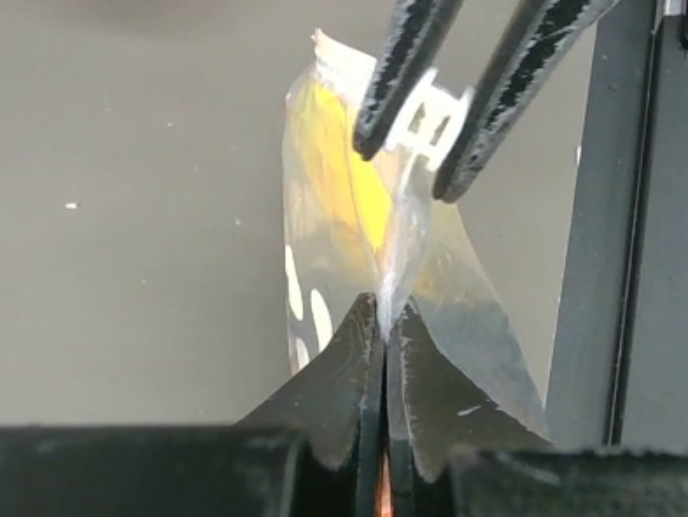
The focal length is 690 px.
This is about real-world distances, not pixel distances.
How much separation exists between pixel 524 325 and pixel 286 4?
255mm

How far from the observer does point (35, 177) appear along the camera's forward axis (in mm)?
439

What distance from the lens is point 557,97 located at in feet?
1.34

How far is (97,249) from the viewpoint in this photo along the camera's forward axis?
1.391 ft

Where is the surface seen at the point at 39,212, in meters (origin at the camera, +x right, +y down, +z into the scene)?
(-0.189, -0.029, 0.434)

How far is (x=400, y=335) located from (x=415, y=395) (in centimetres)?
2.7

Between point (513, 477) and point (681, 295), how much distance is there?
15.11 inches

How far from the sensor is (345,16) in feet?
1.43

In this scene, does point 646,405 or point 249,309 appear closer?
point 646,405

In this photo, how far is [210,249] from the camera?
0.41 meters

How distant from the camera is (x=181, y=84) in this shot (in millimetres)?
440

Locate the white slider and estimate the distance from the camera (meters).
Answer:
[424, 118], 0.110 meters

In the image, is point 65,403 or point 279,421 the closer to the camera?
point 279,421

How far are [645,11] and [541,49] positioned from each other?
38.7 cm

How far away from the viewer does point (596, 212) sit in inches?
15.58

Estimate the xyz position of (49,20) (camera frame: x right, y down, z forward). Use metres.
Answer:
(-0.198, -0.161, 0.462)

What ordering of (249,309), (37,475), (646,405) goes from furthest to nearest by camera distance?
(249,309) → (646,405) → (37,475)

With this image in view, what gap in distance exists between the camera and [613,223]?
0.39m
